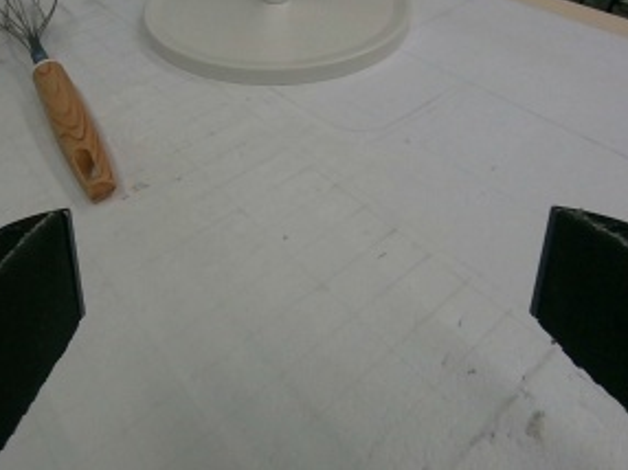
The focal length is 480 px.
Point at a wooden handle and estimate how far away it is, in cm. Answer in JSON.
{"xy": [64, 108], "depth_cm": 27.1}
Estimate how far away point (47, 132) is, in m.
0.289
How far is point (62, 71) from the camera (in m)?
0.300
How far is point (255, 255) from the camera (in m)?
0.217
